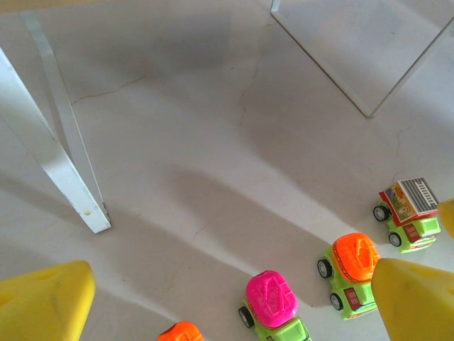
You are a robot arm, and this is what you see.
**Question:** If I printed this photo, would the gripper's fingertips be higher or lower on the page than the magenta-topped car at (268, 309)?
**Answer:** The gripper's fingertips are higher in the photo.

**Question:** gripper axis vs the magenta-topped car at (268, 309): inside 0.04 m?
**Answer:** No.

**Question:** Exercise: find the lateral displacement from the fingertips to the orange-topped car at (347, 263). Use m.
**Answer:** Maybe 0.074 m to the right.

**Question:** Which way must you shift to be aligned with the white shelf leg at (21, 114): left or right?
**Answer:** Left, no doubt.

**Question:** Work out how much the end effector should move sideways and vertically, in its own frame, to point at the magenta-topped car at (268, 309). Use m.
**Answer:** You'd move 0.021 m to the right and 0.064 m down.

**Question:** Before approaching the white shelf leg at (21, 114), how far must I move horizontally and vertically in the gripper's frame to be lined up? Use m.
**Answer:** Aligning the claw with the white shelf leg at (21, 114) in the end effector's frame takes 0.075 m to the left and 0.047 m up.

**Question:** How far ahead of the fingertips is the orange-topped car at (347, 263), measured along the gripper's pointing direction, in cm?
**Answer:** That'd be 6.4 cm.

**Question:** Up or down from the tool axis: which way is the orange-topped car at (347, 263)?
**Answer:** In gripper coordinates, the vertical direction toward the orange-topped car at (347, 263) is down.

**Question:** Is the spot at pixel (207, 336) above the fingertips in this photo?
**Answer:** No.

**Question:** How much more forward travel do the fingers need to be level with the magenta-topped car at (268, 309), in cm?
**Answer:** Approx. 3.6 cm.

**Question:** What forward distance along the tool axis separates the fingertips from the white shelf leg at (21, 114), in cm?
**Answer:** 2.8 cm in the pointing direction.

